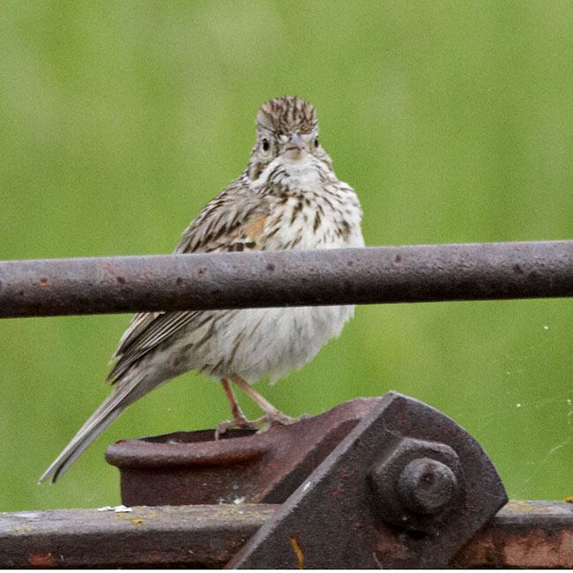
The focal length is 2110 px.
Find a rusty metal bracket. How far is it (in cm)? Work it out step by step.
Location: (332, 484)
Opposite edges: (107, 456), (505, 494)
Apparent span = √((505 − 107)² + (494 − 456)²) = 400 px
Physical span ≈ 12.6 cm
Distance from the camera = focal length × physical span / apparent span = 2110 × 12.6 / 400 = 66.5 cm
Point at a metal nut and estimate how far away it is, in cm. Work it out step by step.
Location: (417, 483)
Opposite edges: (379, 514), (456, 453)
Apparent span = √((456 − 379)² + (514 − 453)²) = 98 px
Physical span ≈ 3.1 cm
Distance from the camera = focal length × physical span / apparent span = 2110 × 3.1 / 98 = 66.7 cm
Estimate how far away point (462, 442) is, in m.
0.67
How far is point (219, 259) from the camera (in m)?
0.64
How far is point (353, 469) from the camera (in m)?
0.66
